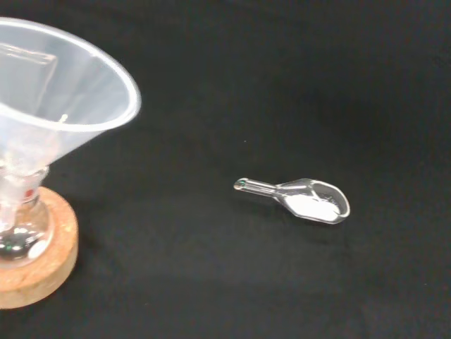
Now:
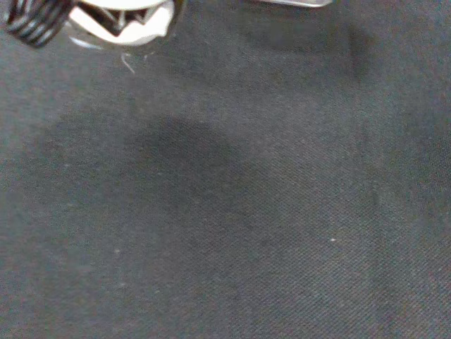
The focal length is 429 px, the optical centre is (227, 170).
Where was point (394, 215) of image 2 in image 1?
[367, 315]
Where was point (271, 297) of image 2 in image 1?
out of view
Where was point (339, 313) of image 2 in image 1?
out of view
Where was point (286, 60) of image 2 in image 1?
[320, 245]
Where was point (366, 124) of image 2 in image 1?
[354, 276]
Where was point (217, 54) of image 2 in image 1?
[294, 241]
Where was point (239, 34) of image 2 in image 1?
[301, 232]
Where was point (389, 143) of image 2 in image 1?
[363, 284]
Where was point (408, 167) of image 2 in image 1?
[371, 295]
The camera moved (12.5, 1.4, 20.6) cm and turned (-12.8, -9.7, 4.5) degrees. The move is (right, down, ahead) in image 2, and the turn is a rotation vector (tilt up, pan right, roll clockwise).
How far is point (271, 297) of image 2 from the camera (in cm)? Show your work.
Match in image 1: out of view, so can't triangulate
Depth by eye ≈ 12.0 cm
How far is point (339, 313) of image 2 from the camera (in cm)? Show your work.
Match in image 1: out of view, so can't triangulate
Depth by eye ≈ 12.0 cm
